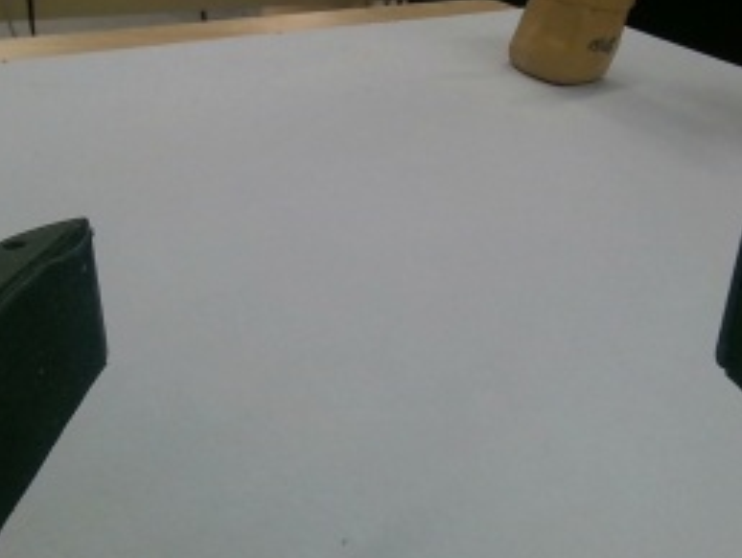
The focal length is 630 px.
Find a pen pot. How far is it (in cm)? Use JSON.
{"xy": [576, 12], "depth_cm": 44.6}
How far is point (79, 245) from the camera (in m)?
0.086
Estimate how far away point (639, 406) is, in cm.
20.8
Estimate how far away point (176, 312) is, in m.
0.216
